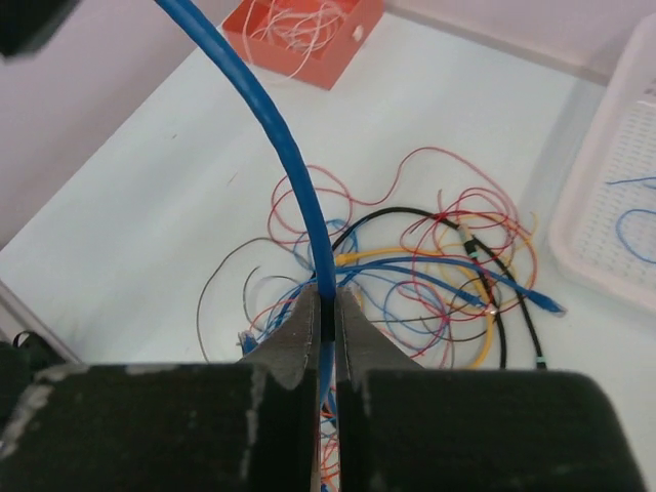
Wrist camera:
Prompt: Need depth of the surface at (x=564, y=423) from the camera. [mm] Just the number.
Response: 30

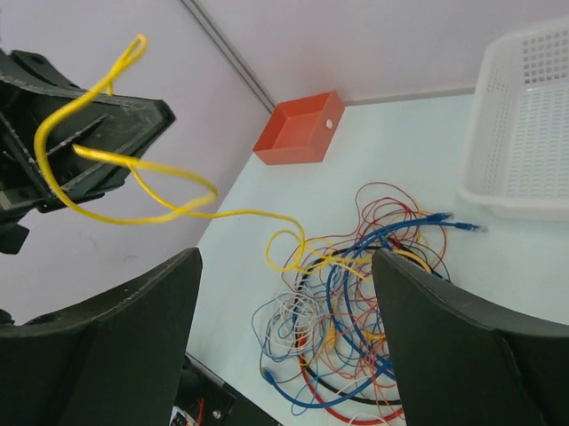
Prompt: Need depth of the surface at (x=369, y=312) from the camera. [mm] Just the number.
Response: 560

